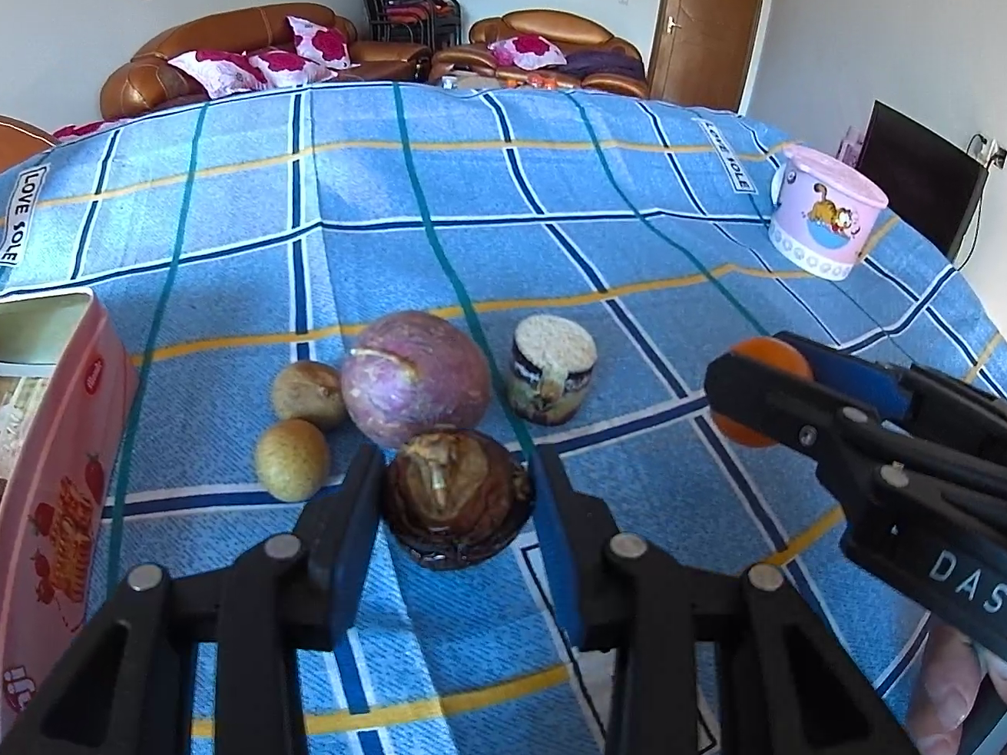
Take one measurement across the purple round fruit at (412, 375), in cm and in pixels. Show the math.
True size ≈ 4.7 cm
Opposite edges: (342, 395), (484, 356)
Size in the image = √((484 − 342)² + (395 − 356)²) = 147 px
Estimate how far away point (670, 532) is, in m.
0.143
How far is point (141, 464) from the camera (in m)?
0.146
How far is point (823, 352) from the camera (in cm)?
12.4
